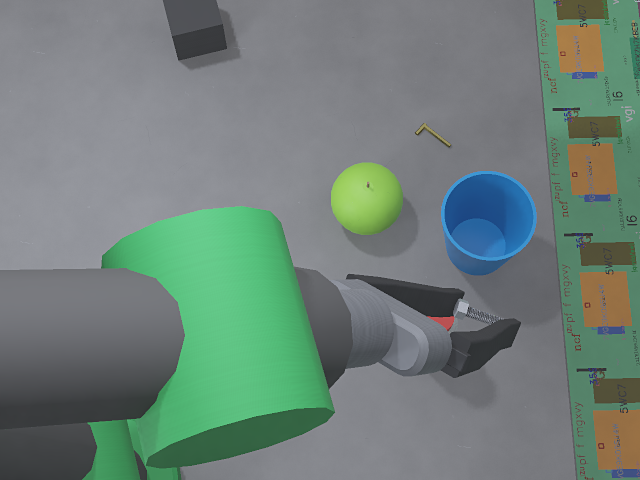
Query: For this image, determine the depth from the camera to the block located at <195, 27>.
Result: around 45.5in
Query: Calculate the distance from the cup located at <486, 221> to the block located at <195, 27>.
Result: around 13.6in
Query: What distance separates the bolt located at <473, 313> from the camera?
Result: around 32.3in
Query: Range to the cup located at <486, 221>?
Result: around 44.8in
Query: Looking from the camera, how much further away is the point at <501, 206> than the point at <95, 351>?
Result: around 23.0in
